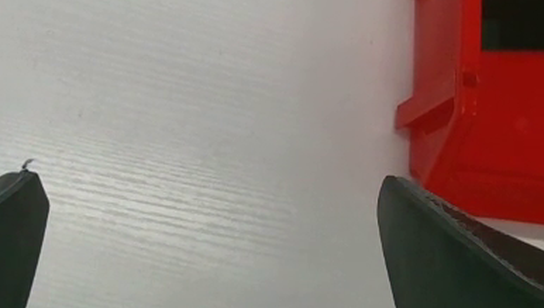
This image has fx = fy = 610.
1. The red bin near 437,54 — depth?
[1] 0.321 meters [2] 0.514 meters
[1] 0.321 meters
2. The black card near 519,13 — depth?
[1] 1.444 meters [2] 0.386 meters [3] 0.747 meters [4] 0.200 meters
[2] 0.386 meters
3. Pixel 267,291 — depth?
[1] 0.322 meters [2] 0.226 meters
[1] 0.322 meters
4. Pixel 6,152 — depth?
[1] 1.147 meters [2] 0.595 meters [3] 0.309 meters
[3] 0.309 meters
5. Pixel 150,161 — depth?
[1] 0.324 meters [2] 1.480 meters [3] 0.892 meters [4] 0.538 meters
[1] 0.324 meters
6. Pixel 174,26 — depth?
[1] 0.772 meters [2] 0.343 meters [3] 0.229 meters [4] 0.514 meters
[2] 0.343 meters
